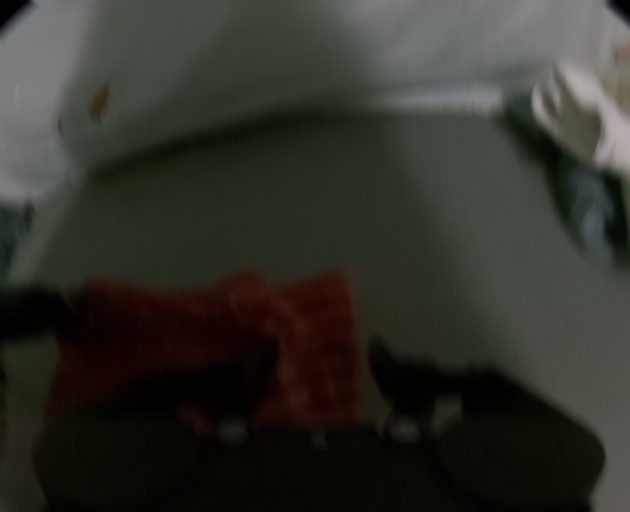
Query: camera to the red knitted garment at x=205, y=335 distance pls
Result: roughly 17.5 cm
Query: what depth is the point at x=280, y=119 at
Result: roughly 40.7 cm
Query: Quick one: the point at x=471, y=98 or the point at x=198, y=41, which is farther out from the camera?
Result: the point at x=471, y=98
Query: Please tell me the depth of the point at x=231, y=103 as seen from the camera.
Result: roughly 34.6 cm
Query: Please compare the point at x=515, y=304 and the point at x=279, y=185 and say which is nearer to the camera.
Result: the point at x=515, y=304
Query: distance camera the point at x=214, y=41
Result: roughly 26.8 cm
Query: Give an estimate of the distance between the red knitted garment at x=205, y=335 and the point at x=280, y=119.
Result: roughly 36.3 cm
